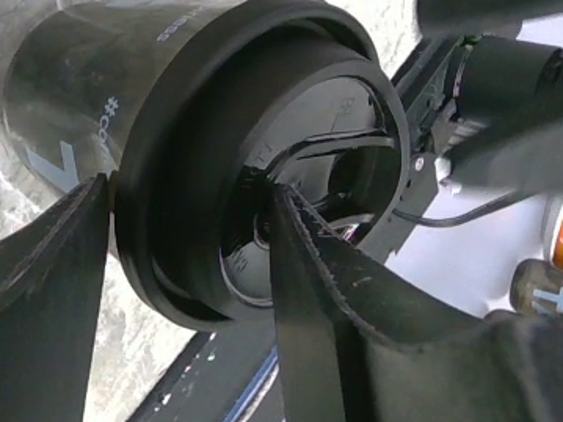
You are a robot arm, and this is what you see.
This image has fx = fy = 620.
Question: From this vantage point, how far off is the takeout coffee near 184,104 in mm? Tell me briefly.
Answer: The depth of the takeout coffee near 184,104 is 130 millimetres.

